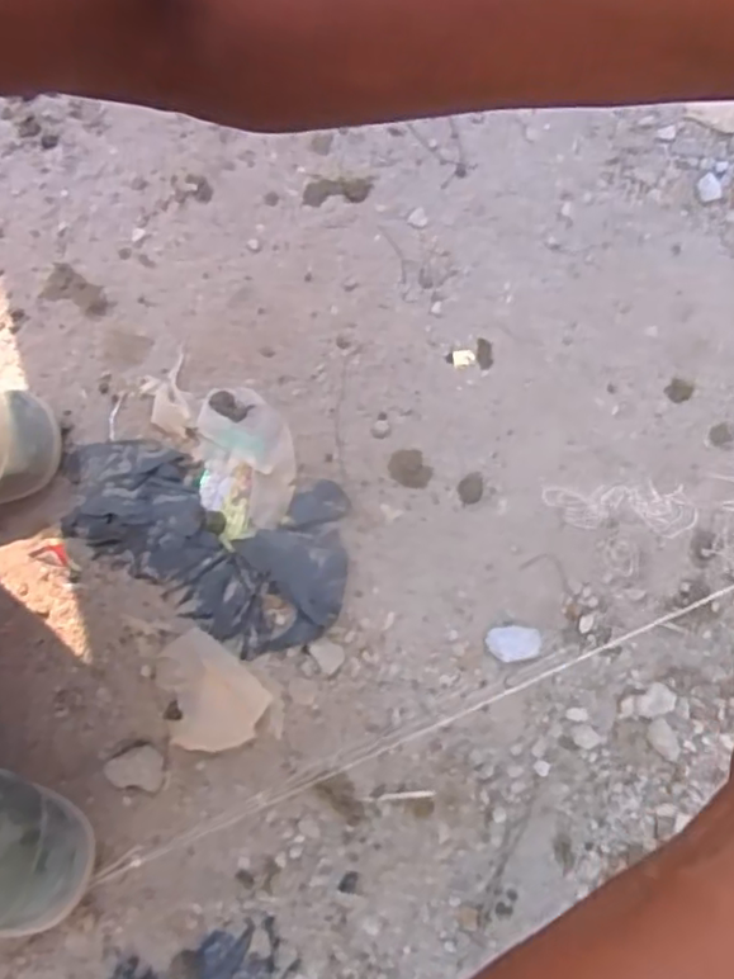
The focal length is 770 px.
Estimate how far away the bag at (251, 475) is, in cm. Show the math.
Edges: (238, 387), (246, 538)
Real size ≈ 12.4 cm
Size in pixels = √((246 - 238)² + (538 - 387)²) = 151 px
Depth = focal length × real size / size in pixels = 770 × 12.4 / 151 = 63.2 cm
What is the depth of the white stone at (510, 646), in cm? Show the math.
Edges: (485, 644), (543, 644)
Real size ≈ 4.6 cm
Size in pixels = 543 - 485 = 58 px
Depth = focal length × real size / size in pixels = 770 × 4.6 / 58 = 61.1 cm
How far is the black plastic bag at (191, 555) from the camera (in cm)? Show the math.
Edges: (62, 518), (347, 583)
Real size ≈ 23.6 cm
Size in pixels = √((347 - 62)² + (583 - 518)²) = 292 px
Depth = focal length × real size / size in pixels = 770 × 23.6 / 292 = 62.2 cm
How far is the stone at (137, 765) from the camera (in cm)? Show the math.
Edges: (102, 769), (164, 769)
Real size ≈ 4.7 cm
Size in pixels = 164 - 102 = 62 px
Depth = focal length × real size / size in pixels = 770 × 4.7 / 62 = 58.4 cm
